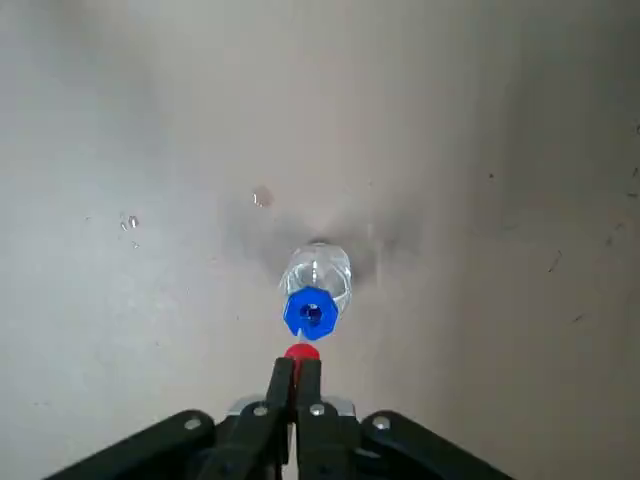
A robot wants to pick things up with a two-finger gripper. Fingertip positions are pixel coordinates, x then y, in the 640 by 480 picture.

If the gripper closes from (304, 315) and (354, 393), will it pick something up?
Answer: No

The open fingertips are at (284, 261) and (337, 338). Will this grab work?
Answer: Yes

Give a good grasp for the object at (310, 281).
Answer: [[275, 281], [358, 301]]

